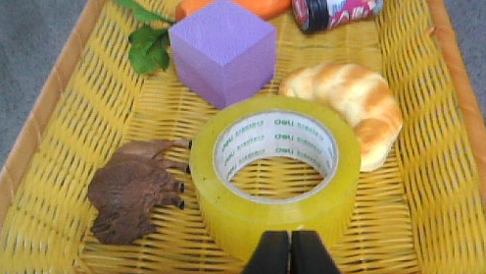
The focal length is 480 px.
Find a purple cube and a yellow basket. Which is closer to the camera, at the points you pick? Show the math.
Purple cube: at (221, 49), depth ≈ 36.3 cm
Yellow basket: at (475, 167), depth ≈ 29.5 cm
Compare the depths: 29.5 < 36.3
Closer to the camera: yellow basket
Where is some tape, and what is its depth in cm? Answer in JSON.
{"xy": [277, 173], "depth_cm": 35.8}
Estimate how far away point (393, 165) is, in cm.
36.5
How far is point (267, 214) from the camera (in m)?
0.27
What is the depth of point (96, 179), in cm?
31.6
